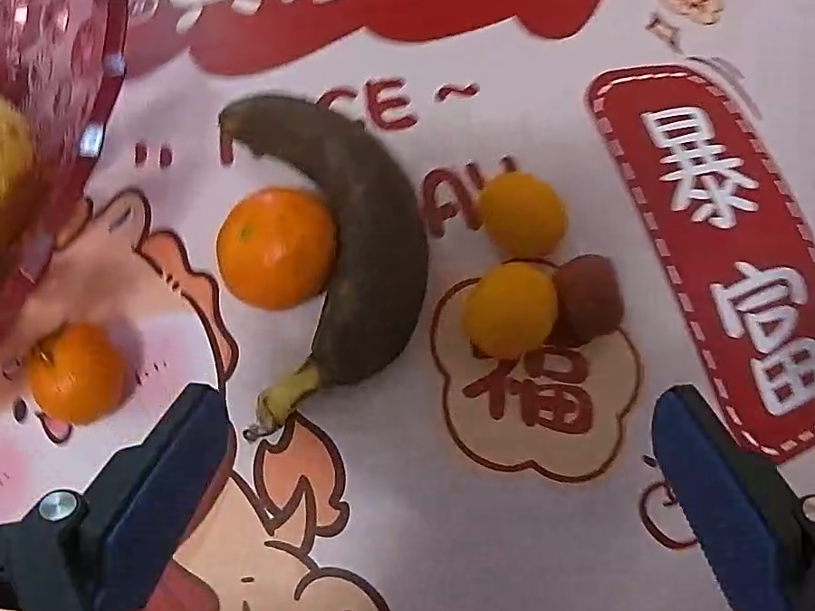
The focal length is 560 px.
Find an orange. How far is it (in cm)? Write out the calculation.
Location: (278, 235)
Endpoints: (276, 187), (276, 310)
Size in pixels = 310 - 187 = 123 px
Actual size ≈ 4.3 cm
Distance from the camera = focal length × actual size / size in pixels = 560 × 4.3 / 123 = 19.6 cm
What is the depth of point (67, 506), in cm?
6.6
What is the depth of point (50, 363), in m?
0.162
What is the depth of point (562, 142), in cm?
25.2
